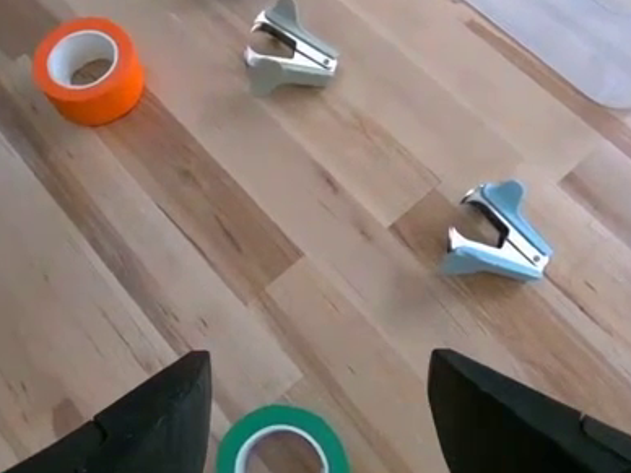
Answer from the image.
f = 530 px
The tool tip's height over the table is 17 centimeters.
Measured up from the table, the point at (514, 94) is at 0 centimeters.
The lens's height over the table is 28 centimeters.
